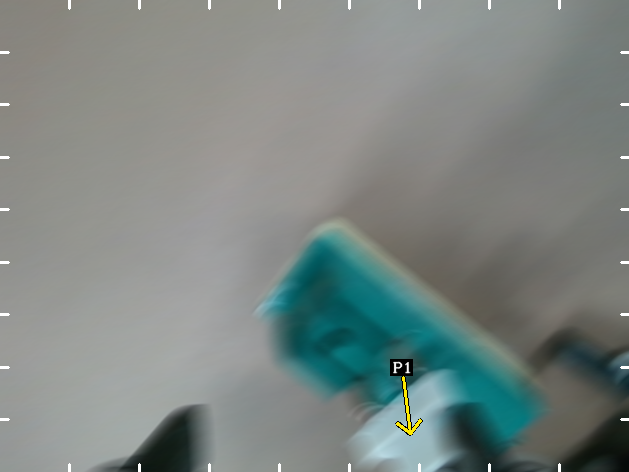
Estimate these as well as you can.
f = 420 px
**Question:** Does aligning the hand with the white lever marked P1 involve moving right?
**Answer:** yes

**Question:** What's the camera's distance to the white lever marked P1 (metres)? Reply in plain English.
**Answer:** The depth is 0.15 m.

